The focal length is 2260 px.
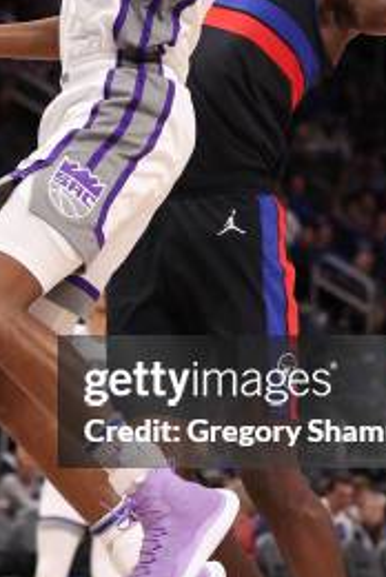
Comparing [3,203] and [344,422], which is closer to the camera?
[3,203]

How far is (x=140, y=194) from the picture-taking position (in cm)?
575

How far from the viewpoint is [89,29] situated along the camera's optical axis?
588 cm

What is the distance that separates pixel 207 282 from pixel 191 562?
113 cm

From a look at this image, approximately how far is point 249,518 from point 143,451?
10.7 m

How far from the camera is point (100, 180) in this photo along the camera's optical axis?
5.67 m

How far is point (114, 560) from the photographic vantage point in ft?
19.0

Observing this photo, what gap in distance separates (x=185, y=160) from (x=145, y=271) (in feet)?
2.28

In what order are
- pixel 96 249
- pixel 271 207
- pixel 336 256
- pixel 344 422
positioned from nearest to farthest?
pixel 96 249, pixel 271 207, pixel 344 422, pixel 336 256

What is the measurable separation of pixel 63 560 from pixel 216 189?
528cm

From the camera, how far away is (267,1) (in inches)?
268

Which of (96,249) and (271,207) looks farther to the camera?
(271,207)

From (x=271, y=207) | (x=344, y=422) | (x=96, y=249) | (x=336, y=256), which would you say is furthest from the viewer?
(x=336, y=256)

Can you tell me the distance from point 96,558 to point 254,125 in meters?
5.88

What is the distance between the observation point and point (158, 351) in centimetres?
659

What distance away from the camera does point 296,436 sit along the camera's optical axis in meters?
6.50

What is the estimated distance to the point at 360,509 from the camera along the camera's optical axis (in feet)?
60.3

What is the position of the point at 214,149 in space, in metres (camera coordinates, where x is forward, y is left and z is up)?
(6.69, -0.06, 0.41)

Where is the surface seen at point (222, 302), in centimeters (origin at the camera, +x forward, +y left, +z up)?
(650, -9, -4)

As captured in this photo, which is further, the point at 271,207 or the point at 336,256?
the point at 336,256

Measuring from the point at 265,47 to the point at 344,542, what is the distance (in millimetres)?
11250

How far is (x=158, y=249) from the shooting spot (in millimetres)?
6560

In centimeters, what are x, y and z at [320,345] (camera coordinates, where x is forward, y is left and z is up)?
(2030, -114, -51)
